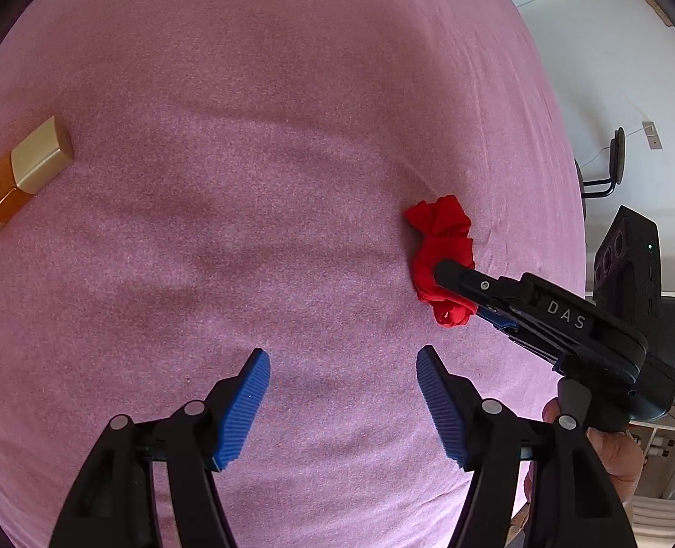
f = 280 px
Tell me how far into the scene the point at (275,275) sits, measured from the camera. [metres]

Somewhere near 0.151 metres.

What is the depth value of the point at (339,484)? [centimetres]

It's 17.2 centimetres away.

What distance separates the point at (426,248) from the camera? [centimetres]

Estimated at 18.4 centimetres.

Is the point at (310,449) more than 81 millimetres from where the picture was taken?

Yes

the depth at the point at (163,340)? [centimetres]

Close to 12.3 centimetres.

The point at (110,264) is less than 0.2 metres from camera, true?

Yes

